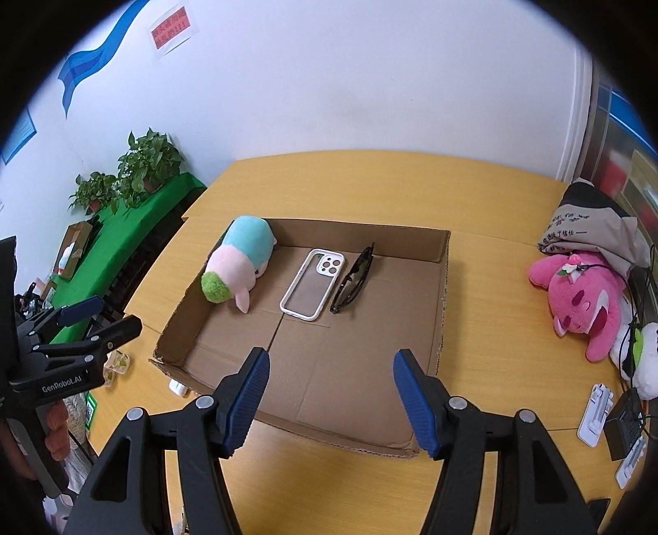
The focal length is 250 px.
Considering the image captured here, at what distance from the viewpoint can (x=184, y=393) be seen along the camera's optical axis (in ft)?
1.248

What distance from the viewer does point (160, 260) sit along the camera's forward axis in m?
0.653

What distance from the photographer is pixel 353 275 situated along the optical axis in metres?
0.448

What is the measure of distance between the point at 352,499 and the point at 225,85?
1215mm

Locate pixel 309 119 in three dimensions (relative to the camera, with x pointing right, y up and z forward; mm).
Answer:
(-77, 586, 756)

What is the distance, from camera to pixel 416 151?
29.32 inches

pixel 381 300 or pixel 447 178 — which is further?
pixel 447 178

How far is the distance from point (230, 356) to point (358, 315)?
23.8 cm

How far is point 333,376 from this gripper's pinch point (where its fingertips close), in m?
0.258

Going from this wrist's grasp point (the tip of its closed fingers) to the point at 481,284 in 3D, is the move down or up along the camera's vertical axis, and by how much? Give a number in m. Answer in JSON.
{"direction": "up", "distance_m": 0.038}

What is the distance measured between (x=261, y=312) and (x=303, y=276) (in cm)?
10.6

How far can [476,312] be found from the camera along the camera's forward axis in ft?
1.261

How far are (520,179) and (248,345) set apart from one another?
885 mm

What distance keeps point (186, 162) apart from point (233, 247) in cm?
102.9

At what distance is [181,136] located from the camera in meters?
0.908

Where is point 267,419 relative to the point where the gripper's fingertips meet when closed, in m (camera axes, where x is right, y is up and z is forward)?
(-0.088, -0.145, 0.169)

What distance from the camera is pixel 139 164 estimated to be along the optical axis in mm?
855

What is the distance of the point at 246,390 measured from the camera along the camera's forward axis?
86 millimetres

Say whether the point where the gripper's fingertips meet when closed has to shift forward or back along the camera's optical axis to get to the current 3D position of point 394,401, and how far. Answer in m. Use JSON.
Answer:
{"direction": "forward", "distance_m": 0.196}

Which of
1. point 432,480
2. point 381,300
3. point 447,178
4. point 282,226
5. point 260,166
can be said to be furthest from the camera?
point 260,166

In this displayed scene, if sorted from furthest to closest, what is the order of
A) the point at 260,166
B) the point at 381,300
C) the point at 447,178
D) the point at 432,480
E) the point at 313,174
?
the point at 260,166, the point at 313,174, the point at 447,178, the point at 381,300, the point at 432,480

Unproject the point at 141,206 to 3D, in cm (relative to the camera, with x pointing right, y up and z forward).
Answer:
(-101.1, 41.8, 101.1)

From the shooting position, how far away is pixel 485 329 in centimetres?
36.4

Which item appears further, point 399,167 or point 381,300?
point 399,167

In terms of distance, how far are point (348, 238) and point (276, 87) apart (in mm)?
671

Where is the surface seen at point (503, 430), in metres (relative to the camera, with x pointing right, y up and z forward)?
(0.058, -0.049, 0.060)

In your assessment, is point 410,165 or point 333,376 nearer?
point 333,376
